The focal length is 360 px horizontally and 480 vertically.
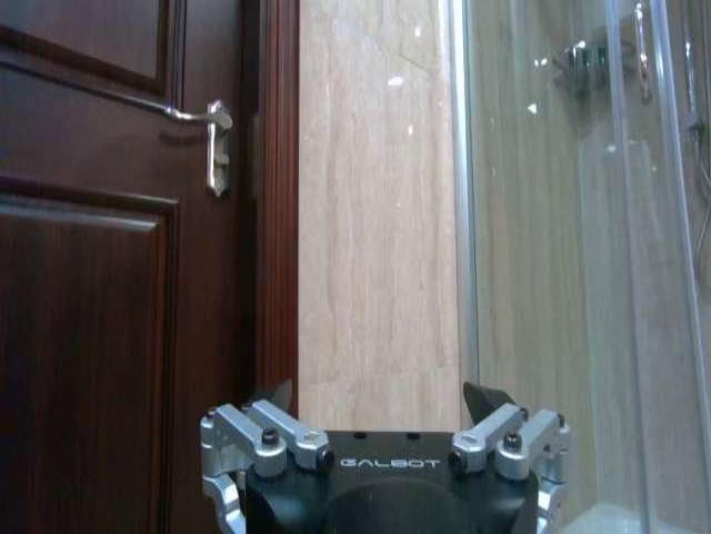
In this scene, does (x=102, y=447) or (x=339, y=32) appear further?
(x=339, y=32)

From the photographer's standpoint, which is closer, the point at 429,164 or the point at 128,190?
the point at 128,190

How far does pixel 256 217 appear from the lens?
0.688 metres

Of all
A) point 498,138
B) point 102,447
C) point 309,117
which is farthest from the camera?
point 498,138

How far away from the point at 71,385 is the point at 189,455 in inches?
8.17

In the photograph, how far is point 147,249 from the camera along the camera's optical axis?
2.122 feet

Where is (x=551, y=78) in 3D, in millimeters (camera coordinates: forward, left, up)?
(833, -447, 337)

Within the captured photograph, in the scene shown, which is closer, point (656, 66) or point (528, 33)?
point (656, 66)

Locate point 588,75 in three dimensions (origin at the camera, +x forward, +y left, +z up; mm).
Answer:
(770, -493, 317)

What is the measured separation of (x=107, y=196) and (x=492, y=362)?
0.865 meters

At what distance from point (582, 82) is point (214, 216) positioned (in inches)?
31.71

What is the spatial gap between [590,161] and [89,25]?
0.971 meters

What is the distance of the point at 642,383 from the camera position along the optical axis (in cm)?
66.6

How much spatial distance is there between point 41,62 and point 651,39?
1.083m

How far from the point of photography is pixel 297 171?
69.5cm

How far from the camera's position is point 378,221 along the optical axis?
827mm

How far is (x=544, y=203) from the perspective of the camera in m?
0.827

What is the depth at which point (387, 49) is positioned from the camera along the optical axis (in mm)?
877

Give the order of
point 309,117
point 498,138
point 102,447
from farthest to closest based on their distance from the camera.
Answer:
point 498,138
point 309,117
point 102,447

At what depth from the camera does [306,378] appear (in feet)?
2.286

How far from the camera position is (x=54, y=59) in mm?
587

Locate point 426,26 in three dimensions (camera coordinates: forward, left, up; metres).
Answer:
(0.969, -0.180, 0.496)

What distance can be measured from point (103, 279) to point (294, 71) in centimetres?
44.3
